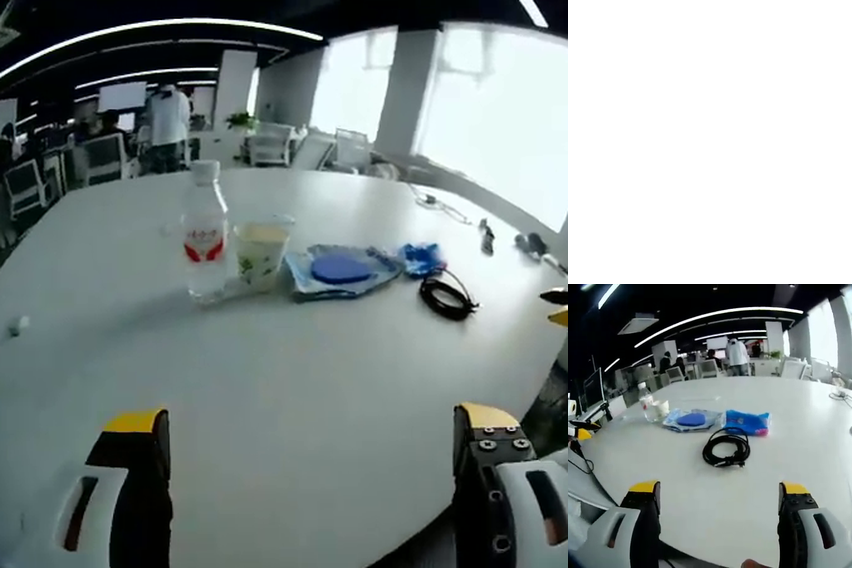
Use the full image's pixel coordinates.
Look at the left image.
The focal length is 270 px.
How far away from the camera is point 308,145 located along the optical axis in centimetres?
151.1

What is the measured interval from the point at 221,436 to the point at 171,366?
0.096m

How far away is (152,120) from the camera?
2.041 metres

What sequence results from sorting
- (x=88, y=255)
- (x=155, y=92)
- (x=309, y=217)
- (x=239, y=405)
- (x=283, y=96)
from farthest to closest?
(x=283, y=96), (x=155, y=92), (x=309, y=217), (x=88, y=255), (x=239, y=405)

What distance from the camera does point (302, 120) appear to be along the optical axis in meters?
4.179

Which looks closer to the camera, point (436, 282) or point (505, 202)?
point (436, 282)

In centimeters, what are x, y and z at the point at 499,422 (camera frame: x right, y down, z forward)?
(8.5, 5.5, 6.9)

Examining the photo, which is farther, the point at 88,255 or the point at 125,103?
the point at 125,103

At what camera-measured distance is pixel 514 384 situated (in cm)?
26.1

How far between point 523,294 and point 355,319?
551 millimetres

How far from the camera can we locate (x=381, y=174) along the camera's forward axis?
2019 mm

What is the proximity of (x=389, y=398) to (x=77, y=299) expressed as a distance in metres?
0.441

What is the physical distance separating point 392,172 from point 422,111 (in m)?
0.961

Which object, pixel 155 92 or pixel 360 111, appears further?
pixel 360 111

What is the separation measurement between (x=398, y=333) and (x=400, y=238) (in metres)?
0.365

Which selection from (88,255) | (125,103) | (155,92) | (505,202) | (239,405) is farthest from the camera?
(125,103)

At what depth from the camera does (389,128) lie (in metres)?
2.495

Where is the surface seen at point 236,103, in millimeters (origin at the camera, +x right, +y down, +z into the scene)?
(-1049, -3773, 4600)

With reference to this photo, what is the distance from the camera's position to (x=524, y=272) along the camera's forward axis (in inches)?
24.87

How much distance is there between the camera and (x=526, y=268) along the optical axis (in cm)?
67.0

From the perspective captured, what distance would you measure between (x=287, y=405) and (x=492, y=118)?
270.4 centimetres

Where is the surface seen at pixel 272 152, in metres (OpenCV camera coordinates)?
(-0.170, -1.639, 3.047)

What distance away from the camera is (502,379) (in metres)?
0.269
